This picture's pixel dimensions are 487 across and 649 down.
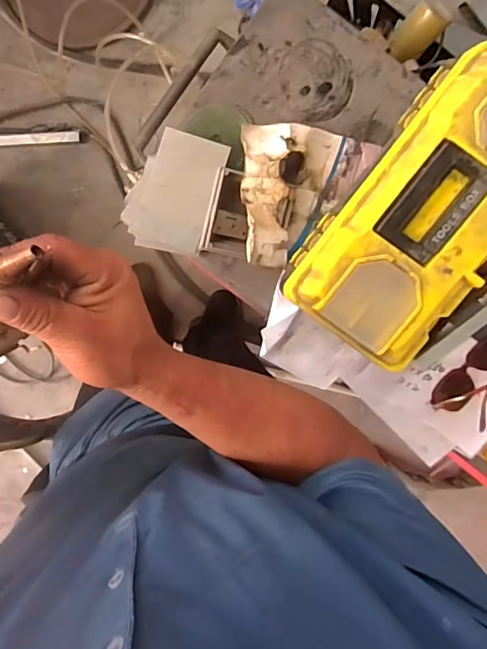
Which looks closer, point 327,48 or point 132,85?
point 327,48

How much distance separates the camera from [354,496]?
35.5 cm

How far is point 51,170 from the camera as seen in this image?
133.7 cm

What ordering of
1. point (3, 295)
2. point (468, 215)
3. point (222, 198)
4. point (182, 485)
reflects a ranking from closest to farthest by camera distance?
1. point (3, 295)
2. point (182, 485)
3. point (468, 215)
4. point (222, 198)

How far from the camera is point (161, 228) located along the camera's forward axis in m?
0.677

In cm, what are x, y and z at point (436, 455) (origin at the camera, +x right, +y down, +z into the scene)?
(29.1, 20.3, 79.3)

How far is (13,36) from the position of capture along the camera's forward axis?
4.182 ft

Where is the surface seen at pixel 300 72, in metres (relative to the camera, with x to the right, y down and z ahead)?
(0.075, -0.376, 0.681)

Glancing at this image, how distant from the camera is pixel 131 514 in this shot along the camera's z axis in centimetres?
32.4

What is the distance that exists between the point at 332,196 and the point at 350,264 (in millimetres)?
207

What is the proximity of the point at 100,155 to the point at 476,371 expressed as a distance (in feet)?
3.765

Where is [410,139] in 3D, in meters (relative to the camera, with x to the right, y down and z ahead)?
(0.184, -0.216, 0.556)

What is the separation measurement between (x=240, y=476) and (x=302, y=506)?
5.0 centimetres

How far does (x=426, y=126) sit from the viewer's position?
548 millimetres

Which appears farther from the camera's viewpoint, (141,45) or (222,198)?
(141,45)

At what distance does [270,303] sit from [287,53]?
0.370m

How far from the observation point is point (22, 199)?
1363 millimetres

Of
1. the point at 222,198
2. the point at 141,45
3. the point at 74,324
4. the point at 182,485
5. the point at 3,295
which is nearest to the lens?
the point at 3,295

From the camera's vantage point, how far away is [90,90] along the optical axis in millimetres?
1337

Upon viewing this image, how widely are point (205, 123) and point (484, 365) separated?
1.802ft

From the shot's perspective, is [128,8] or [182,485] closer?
[182,485]

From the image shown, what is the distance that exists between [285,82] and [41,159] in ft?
3.133

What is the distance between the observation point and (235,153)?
67.3 centimetres
